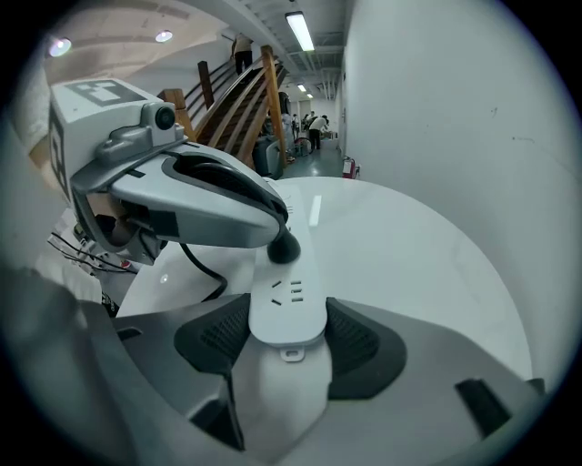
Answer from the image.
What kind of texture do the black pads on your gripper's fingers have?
Ridged, with fine raised lines
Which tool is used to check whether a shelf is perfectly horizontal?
A spirit level
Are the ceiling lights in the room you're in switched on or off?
Switched on
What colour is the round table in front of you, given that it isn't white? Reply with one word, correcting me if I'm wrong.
White
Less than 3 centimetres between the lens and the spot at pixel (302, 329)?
Nope.
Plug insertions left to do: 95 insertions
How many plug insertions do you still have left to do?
95 insertions
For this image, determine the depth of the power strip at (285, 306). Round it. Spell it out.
Eight centimetres.
